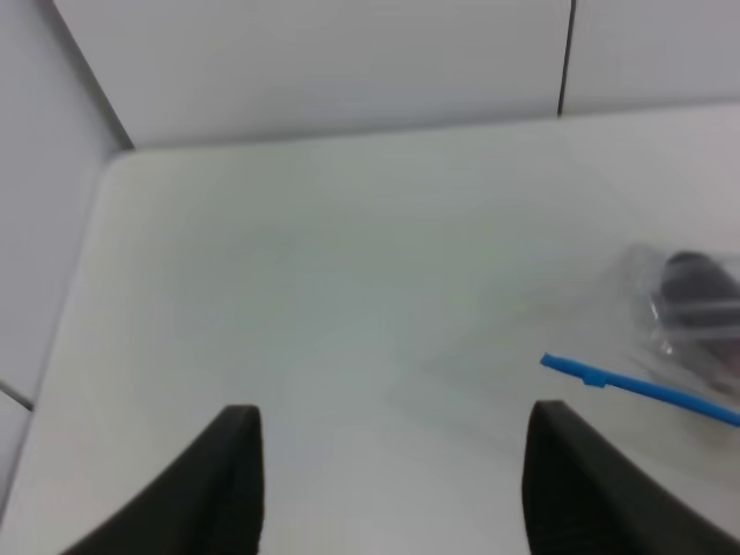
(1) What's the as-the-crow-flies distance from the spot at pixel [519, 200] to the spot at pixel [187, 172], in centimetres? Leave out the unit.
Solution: 27.4
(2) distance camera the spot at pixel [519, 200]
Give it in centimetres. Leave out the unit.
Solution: 53.2
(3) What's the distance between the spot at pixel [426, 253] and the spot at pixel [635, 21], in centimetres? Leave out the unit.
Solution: 22.8
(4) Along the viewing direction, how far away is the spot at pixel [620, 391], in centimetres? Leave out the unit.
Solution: 43.4
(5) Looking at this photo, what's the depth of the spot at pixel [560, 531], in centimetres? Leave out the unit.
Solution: 10.4
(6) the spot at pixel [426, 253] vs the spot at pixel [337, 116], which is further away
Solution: spot at pixel [337, 116]
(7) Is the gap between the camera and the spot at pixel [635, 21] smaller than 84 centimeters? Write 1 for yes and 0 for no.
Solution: 1
